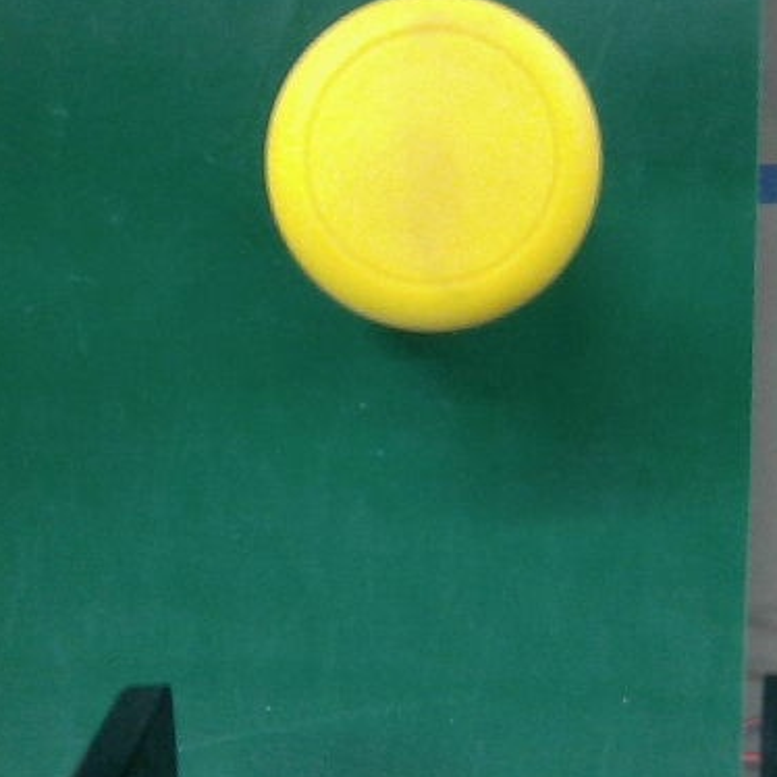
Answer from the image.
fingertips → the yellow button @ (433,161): 9 centimetres
